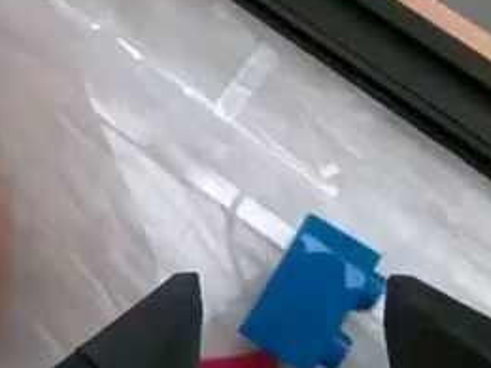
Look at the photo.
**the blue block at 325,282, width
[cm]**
1.9 centimeters

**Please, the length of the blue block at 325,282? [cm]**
3.3 centimeters

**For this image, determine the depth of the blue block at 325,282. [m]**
0.141 meters

